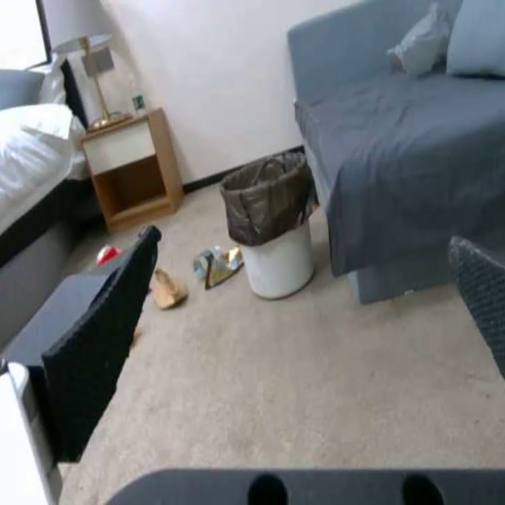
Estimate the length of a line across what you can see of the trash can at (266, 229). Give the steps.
Physical span ~ 21.5 cm
Opposite edges: (231, 236), (308, 221)
Span in the image = sqrt((308 - 231)**2 + (236 - 221)**2) = 78 px
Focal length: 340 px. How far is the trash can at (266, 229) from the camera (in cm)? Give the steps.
Distance = focal length * physical span / span in the image = 340 * 21.5 / 78 = 93.7 cm
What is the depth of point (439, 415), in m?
0.559
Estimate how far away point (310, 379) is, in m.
0.712
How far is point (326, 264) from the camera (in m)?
1.066
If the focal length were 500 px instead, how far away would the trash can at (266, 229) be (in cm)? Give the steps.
Distance = focal length * physical span / span in the image = 500 * 21.5 / 78 = 137.8 cm
